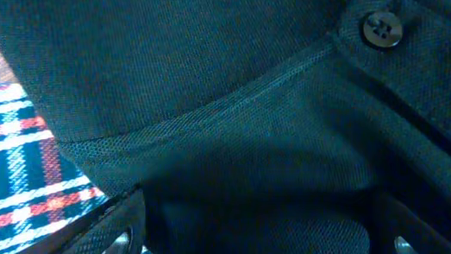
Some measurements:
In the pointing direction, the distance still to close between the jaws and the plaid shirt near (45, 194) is 14 millimetres.
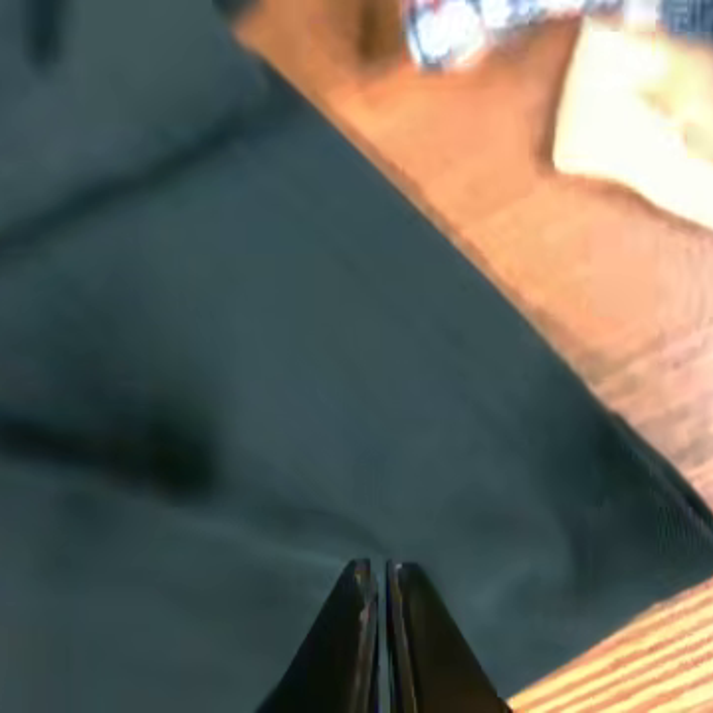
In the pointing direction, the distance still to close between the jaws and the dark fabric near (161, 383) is 62 millimetres.
